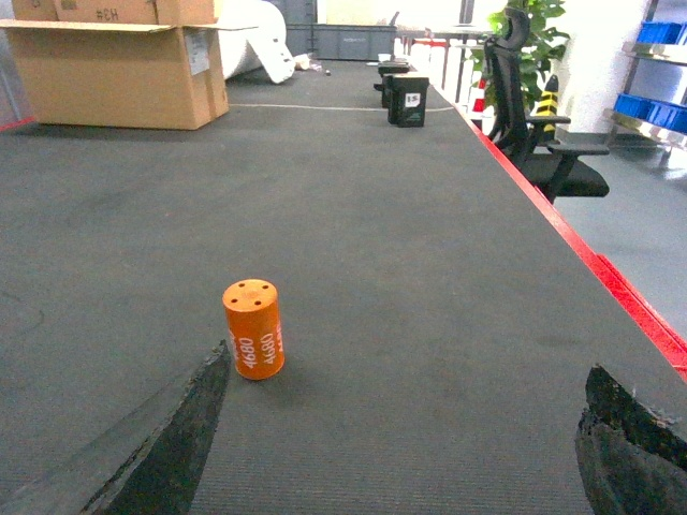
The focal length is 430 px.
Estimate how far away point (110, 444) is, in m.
0.070
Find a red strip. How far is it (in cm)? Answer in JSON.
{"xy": [601, 275], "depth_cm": 56.1}
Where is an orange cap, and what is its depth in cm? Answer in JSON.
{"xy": [252, 328], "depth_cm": 35.6}
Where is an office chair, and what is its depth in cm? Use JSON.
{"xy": [509, 92], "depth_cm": 183.9}
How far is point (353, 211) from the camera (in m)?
0.722
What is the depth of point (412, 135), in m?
1.157
